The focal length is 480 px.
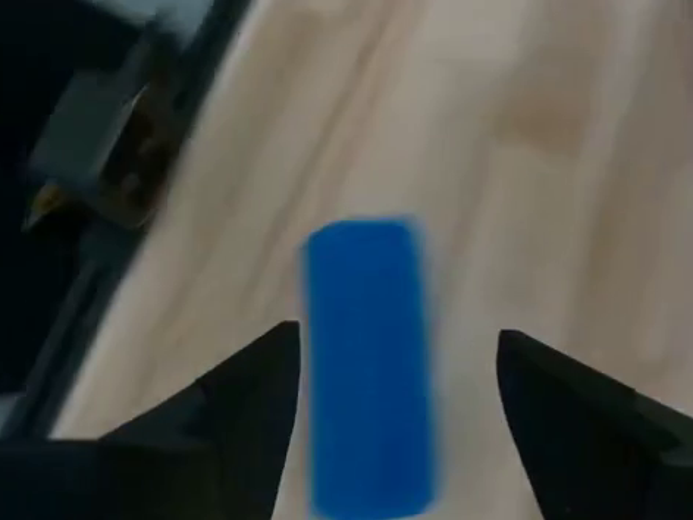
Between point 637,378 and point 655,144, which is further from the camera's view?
point 655,144

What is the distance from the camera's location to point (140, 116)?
0.179m

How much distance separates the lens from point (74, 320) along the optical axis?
0.203 meters

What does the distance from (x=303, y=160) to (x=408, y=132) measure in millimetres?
53

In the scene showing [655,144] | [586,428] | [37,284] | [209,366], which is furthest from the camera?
[37,284]

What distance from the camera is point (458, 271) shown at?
21.3 cm

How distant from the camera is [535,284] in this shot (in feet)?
0.697

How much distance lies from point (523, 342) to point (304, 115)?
16.9 centimetres

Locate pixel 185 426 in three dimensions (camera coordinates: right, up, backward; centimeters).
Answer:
(-2.1, -2.1, -6.1)

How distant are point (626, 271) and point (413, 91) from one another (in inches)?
5.18

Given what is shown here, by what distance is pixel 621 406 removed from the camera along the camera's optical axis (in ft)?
0.227

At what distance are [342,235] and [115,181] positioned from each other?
9.3cm

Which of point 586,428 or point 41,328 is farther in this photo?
point 41,328

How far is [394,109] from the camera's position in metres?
0.231

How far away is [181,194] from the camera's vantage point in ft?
0.715

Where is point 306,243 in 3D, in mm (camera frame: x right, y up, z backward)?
(-18, 8, -214)

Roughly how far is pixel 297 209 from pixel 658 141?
0.181m

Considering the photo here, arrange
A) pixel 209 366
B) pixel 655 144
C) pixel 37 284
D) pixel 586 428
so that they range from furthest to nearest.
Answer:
pixel 37 284 → pixel 655 144 → pixel 209 366 → pixel 586 428

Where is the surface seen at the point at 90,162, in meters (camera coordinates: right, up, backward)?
(-0.088, 0.033, -0.164)

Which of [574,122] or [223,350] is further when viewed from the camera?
[574,122]

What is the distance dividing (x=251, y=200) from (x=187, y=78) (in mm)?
69

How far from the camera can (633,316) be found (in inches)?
8.30

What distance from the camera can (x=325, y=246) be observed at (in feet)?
0.690
